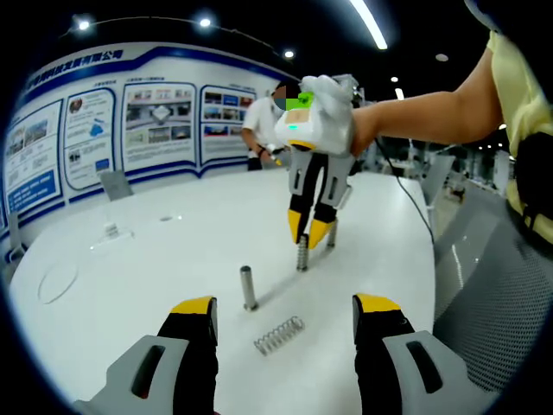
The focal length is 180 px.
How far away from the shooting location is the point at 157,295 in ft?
0.619

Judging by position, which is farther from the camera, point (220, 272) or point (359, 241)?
point (359, 241)

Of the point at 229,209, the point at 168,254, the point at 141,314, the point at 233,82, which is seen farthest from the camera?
the point at 233,82

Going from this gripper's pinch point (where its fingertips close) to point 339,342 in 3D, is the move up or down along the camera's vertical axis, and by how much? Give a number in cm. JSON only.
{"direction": "down", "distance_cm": 7.1}

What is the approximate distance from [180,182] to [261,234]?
2043 millimetres

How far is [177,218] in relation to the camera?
0.455m

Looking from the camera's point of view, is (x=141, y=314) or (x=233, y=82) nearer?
(x=141, y=314)

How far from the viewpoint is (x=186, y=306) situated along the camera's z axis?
8.7 centimetres

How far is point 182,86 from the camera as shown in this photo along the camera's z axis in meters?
1.586

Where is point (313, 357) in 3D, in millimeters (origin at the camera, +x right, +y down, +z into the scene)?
(30, 135, 129)

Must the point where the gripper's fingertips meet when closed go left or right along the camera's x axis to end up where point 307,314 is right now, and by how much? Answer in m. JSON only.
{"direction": "right", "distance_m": 0.026}

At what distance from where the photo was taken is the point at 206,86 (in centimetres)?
181.3

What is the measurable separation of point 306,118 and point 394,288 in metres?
0.242

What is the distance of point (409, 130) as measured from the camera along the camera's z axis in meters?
0.194

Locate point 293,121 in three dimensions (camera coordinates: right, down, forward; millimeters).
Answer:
(11, -84, 155)

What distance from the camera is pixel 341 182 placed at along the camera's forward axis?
19.9 centimetres

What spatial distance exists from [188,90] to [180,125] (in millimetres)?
479

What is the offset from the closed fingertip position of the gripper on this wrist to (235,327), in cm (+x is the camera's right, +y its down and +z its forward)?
(-5.2, 6.4, 4.7)

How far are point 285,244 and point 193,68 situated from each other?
249.6cm

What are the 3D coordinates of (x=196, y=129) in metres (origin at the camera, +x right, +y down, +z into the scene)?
(-1.054, -1.030, 1.940)

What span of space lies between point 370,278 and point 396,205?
46.2cm

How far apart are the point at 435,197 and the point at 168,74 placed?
9.041 feet

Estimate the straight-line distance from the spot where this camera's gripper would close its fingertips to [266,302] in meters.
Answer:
0.101

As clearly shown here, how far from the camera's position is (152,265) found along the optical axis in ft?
0.808

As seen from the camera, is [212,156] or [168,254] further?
[212,156]

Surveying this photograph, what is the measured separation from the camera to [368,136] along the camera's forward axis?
0.641ft

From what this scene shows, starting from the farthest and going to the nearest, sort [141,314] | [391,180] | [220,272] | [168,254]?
[391,180]
[168,254]
[220,272]
[141,314]
